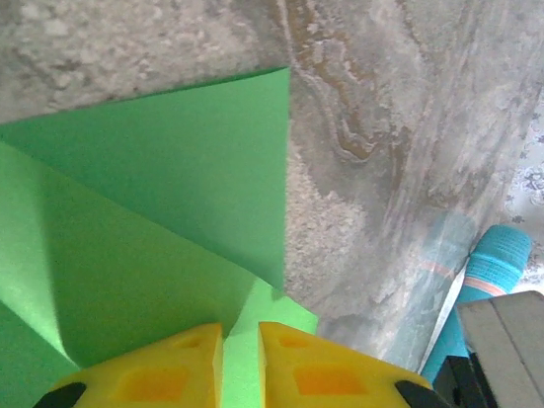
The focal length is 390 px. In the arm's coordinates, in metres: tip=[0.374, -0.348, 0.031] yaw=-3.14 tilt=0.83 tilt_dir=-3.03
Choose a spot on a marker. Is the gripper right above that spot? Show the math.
Marker: at (495, 262)
Spot straight below the gripper: (226, 336)
Gap right in the image ≈ 0.341 m
Gap up in the image ≈ -0.122 m (measured parallel to the ground, though from here the point appears above the landing spot)
Image right, in the arm's axes = (cos(yaw), sin(yaw)) = (cos(-3.14), sin(-3.14)) = (-1.000, -0.002)
Image up, in the arm's axes = (-sin(yaw), cos(yaw)) = (0.002, -1.000)
Move = gap right * image right + gap up * image up = 0.341 * (-1.000, -0.002) + (-0.122) * (0.002, -1.000) = (-0.341, 0.121) m
New position = tip + move = (0.374, -0.348) + (-0.341, 0.121) = (0.033, -0.227) m
Distance to move = sqrt((-0.341)^2 + 0.121^2) = 0.362 m
Lined up (within 0.02 m)? 0.362 >= 0.02, so no
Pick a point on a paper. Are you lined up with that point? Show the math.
Paper: at (158, 188)
Spot straight below the gripper: (226, 336)
Gap right in the image ≈ -0.014 m
Gap up in the image ≈ 0.041 m
Image right, in the arm's axes = (cos(yaw), sin(yaw)) = (cos(-3.14), sin(-3.14)) = (-1.000, -0.002)
Image up, in the arm's axes = (-sin(yaw), cos(yaw)) = (0.002, -1.000)
Move = gap right * image right + gap up * image up = -0.014 * (-1.000, -0.002) + 0.041 * (0.002, -1.000) = (0.014, -0.041) m
New position = tip + move = (0.374, -0.348) + (0.014, -0.041) = (0.388, -0.389) m
Distance to move = sqrt(0.014^2 + (-0.041)^2) = 0.043 m
Lined up (within 0.02 m)? 0.043 >= 0.02, so no
